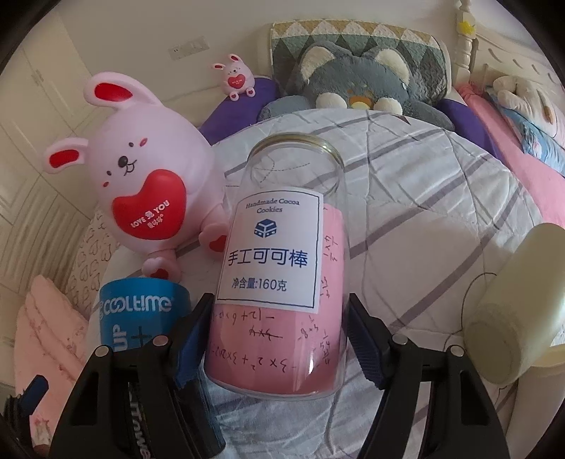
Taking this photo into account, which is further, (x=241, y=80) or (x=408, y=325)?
(x=241, y=80)

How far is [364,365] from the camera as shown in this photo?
0.255 ft

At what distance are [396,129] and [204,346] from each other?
0.886ft

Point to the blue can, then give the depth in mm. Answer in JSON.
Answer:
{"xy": [141, 314], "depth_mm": 92}

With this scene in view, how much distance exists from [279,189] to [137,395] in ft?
0.40

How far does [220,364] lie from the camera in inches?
2.95

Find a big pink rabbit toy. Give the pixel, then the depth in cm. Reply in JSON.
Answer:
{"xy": [148, 190], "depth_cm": 11.7}

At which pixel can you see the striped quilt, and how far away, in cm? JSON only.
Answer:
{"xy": [423, 169], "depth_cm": 16.7}

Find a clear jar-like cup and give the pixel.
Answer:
(282, 226)

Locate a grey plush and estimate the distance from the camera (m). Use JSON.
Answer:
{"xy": [357, 81], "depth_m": 0.496}

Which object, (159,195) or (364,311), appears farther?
(159,195)

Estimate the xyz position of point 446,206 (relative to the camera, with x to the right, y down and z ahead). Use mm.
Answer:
(145, -31, 146)

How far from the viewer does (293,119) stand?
232 mm

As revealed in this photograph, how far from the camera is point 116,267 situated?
0.599 feet

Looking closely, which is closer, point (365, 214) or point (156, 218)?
point (156, 218)

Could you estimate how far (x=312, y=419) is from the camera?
0.10 metres

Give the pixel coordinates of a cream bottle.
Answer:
(511, 307)

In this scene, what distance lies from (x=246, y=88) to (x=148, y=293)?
714mm

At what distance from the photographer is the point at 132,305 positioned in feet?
0.30

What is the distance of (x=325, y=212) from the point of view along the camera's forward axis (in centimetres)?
9.8

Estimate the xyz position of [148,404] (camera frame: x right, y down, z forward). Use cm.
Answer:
(-3.8, 4.8, 4.3)

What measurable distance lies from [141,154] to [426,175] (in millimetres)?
231

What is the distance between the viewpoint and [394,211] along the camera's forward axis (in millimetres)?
154
